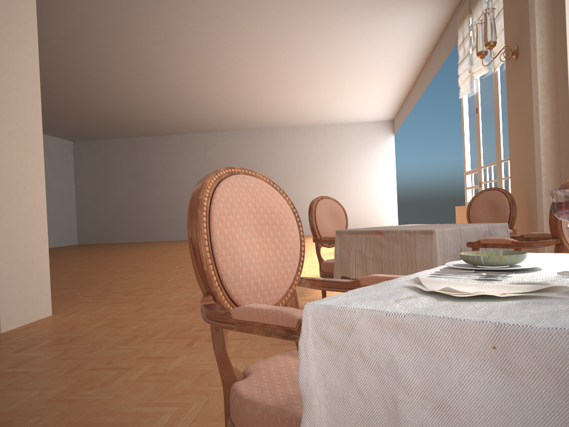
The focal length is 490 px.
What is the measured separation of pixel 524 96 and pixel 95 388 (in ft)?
11.3

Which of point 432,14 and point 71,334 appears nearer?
point 71,334

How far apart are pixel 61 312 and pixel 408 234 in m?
3.29

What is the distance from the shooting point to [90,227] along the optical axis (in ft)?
62.6

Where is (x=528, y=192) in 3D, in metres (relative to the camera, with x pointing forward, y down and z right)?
(3.65, -0.20, 1.81)

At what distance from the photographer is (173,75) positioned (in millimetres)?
10956

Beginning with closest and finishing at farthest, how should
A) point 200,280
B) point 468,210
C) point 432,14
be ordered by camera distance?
point 200,280, point 468,210, point 432,14

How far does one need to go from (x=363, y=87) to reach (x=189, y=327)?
34.4 feet

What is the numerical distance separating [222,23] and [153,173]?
11430mm

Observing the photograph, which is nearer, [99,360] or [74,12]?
[99,360]

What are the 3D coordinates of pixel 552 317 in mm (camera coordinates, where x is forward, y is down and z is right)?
(509, 101, 276)

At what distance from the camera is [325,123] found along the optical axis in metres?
17.7

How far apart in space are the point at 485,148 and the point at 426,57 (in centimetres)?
485

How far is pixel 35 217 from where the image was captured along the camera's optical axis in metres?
4.20

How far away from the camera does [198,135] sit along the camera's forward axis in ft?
60.8

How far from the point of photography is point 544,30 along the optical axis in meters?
3.46

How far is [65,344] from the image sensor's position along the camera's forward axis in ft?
10.7

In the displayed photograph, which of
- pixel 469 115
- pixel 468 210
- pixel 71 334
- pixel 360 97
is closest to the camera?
pixel 71 334

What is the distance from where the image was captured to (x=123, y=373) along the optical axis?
2.60 m

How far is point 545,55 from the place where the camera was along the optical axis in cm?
346

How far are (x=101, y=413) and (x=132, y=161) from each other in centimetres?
1779

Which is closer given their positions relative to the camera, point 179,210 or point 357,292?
point 357,292

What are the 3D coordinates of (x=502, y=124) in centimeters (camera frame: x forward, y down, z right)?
(571, -110, 253)
